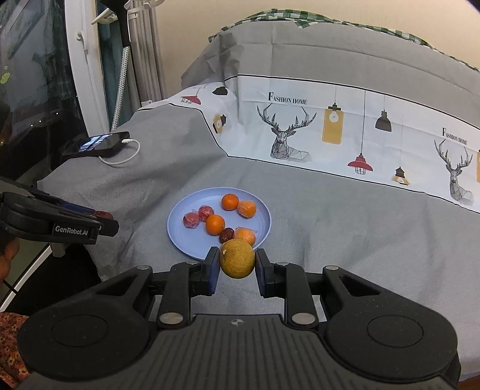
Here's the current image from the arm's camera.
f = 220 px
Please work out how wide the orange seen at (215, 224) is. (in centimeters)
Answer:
~3.5 centimeters.
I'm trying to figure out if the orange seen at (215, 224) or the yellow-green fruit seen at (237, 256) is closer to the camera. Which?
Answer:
The yellow-green fruit.
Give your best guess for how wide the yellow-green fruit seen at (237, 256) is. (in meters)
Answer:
~0.020 meters.
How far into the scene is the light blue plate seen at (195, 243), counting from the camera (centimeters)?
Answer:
~40.5 centimeters.
